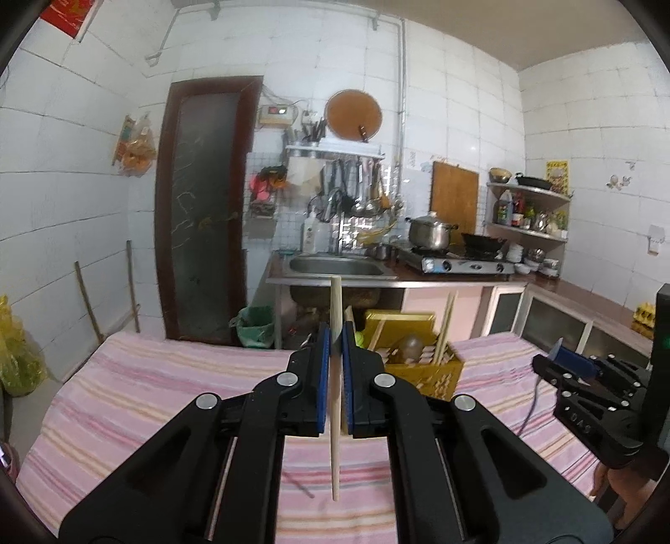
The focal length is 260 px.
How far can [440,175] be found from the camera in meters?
1.618

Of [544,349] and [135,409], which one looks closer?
[135,409]

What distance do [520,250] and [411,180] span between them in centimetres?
106.7

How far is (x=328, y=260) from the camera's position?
1.424 meters

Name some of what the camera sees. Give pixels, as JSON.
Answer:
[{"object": "wooden chopstick", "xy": [335, 418]}]

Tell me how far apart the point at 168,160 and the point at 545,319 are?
254.5 cm

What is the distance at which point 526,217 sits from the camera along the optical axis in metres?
1.563

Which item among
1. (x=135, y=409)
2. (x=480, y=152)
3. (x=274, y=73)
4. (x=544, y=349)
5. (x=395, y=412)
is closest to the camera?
(x=395, y=412)

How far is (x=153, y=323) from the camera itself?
1.519 metres

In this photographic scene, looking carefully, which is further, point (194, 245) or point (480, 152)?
point (480, 152)

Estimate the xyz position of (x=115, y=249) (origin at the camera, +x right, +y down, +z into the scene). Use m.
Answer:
(-1.393, -0.112, 1.204)

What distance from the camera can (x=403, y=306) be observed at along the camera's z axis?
46.49 inches

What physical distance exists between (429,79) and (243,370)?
6.781 ft

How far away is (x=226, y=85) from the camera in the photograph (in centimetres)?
124.2

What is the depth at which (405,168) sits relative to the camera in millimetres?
1577

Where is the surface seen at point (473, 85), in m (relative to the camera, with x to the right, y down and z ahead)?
(1.142, -1.495, 1.513)

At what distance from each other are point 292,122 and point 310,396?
1.587 m

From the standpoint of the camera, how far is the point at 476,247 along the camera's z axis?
4.681 feet
